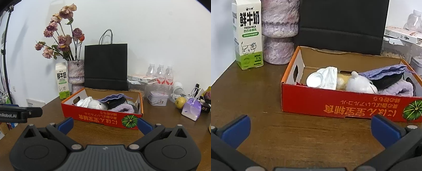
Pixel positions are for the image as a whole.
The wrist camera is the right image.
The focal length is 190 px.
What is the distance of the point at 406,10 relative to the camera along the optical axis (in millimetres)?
596

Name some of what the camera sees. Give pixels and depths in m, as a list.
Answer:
- purple cloth (385, 70): 0.370 m
- red cardboard box (352, 106): 0.369 m
- white plush toy (359, 84): 0.355 m
- milk carton (247, 30): 0.489 m
- black paper bag (345, 10): 0.503 m
- white bottle (314, 80): 0.422 m

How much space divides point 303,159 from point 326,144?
54 millimetres

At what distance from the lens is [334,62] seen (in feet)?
1.859

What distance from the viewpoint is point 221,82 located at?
46.7 cm

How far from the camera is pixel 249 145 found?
303 mm

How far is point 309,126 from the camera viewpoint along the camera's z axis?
363 millimetres

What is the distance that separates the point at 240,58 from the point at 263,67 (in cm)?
7.9

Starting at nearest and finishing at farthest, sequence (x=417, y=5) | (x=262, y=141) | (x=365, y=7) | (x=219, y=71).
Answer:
1. (x=262, y=141)
2. (x=365, y=7)
3. (x=417, y=5)
4. (x=219, y=71)

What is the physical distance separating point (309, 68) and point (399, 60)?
0.285 metres

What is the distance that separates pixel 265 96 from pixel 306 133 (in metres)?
0.153

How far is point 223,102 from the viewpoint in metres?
0.399

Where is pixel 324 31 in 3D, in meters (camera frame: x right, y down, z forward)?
(0.024, -0.158, 0.535)

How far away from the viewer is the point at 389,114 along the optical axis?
0.378m

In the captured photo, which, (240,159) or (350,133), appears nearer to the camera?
(240,159)

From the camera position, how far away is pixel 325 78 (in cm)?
42.5

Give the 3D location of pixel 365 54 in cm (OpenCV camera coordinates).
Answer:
(14.8, -9.3, 55.3)
